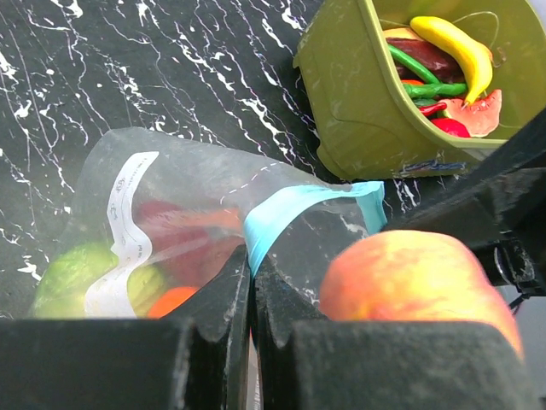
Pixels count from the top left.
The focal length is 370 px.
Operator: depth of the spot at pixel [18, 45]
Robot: 36.8 cm.
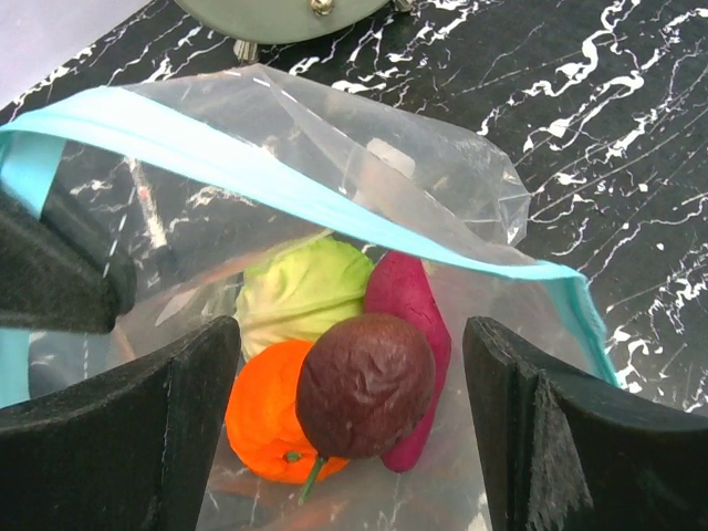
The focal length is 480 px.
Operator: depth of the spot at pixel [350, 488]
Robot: 30.3 cm.
